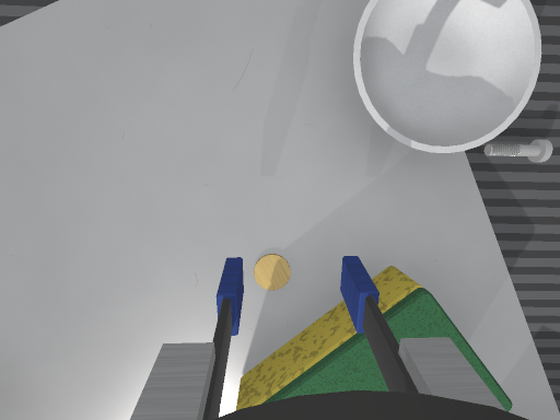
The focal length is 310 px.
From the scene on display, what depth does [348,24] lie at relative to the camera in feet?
0.506

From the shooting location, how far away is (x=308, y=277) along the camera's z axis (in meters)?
0.167

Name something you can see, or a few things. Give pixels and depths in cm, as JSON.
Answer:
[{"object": "bolt", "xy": [532, 151], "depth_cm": 15.5}, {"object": "sponge", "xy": [349, 352], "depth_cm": 13.0}, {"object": "coin", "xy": [271, 271], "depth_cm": 16.4}, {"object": "bowl", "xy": [446, 69], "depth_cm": 15.4}]

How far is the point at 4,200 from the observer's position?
158 mm

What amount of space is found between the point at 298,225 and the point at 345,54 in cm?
8.9

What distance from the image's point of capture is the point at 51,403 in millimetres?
170

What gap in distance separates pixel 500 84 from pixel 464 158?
0.036 metres

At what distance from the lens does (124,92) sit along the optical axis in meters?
0.154

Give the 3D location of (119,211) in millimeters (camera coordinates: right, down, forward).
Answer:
(-82, 1, 160)

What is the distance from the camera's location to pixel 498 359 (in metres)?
0.175

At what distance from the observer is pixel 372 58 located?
0.149 meters

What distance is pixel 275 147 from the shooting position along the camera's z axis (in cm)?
15.9

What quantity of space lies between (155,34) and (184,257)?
4.38 inches

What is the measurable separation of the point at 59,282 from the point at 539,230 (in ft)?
0.839

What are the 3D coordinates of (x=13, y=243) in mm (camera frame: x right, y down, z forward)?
(-137, 17, 160)
